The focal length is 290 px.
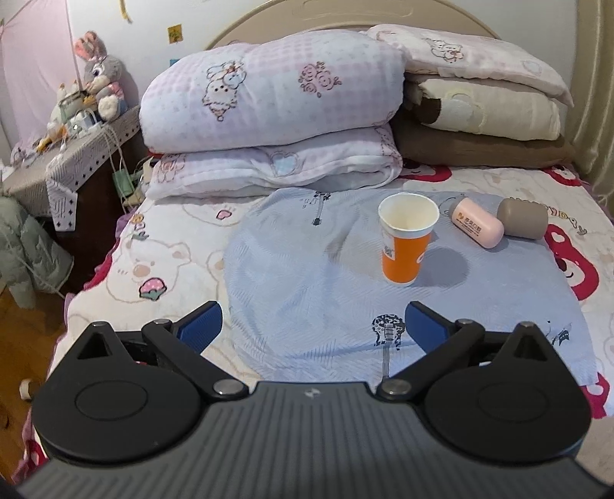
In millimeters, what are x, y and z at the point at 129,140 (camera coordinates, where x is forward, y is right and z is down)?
(1134, -890, -479)

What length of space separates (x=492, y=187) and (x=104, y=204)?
1.489m

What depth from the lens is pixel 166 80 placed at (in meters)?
0.548

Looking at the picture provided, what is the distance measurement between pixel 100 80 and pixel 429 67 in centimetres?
130.1

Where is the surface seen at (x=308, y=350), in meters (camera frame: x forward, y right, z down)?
(0.380, -0.004, 0.157)

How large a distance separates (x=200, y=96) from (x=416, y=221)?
507mm

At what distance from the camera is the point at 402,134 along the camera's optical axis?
0.713 m

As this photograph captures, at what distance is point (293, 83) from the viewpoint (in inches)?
20.41

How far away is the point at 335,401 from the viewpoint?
0.185ft

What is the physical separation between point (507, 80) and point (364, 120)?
46.8cm

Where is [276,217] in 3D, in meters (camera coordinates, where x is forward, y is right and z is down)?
(0.611, -0.074, -0.045)

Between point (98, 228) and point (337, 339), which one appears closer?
point (337, 339)

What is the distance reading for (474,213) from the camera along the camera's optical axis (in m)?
0.475

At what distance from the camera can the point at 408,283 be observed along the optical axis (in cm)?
44.5

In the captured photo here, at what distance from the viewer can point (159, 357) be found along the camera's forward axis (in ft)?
0.251

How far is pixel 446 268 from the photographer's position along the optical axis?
18.06 inches

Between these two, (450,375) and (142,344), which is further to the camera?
(142,344)

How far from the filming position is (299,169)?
2.110 ft

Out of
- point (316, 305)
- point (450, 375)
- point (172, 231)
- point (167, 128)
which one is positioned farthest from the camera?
point (172, 231)

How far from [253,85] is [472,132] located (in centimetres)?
58.0

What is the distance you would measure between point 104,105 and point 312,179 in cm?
102.1

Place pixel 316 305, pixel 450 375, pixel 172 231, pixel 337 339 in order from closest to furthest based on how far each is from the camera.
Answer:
1. pixel 450 375
2. pixel 337 339
3. pixel 316 305
4. pixel 172 231

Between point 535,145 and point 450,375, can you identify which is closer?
point 450,375
